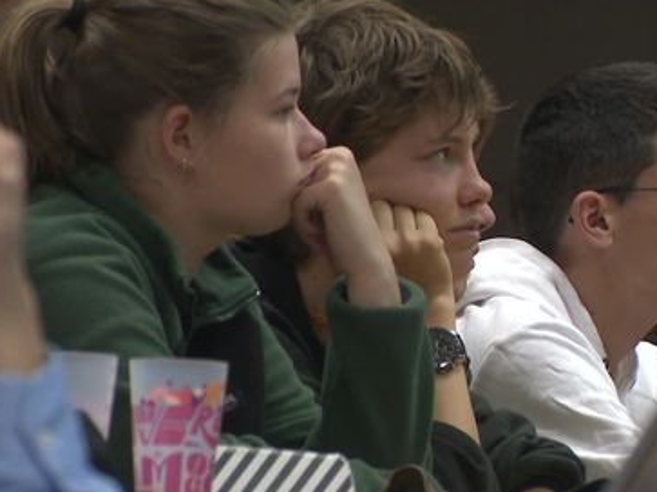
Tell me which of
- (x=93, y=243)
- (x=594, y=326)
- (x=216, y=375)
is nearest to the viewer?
(x=216, y=375)

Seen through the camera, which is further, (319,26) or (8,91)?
(319,26)

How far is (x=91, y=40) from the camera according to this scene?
7.02 meters

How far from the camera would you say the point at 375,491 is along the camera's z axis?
6423 mm

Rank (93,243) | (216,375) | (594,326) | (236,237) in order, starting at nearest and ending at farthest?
(216,375) < (93,243) < (236,237) < (594,326)

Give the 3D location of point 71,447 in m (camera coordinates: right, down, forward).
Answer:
(-0.19, 0.15, 3.59)

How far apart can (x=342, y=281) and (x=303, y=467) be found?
5.81 ft

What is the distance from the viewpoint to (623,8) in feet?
49.9

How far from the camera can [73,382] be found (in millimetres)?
5383

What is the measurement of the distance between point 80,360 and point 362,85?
119 inches

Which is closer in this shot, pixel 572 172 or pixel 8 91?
pixel 8 91

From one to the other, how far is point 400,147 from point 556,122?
6.47ft

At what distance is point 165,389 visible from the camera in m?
5.42

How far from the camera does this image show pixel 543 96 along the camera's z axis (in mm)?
10577

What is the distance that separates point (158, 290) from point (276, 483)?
1.10m

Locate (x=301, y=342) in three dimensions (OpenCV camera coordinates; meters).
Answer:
(-0.04, 0.16, 8.12)

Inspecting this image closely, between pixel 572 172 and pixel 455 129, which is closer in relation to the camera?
pixel 455 129

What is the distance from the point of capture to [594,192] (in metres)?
10.1

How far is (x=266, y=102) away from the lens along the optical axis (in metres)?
7.15

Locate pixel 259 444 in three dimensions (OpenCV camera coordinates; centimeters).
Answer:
(-9, 26, 656)

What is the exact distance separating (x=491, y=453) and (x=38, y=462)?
4452 mm

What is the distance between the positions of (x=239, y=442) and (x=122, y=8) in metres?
0.83

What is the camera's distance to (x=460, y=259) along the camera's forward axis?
881 centimetres
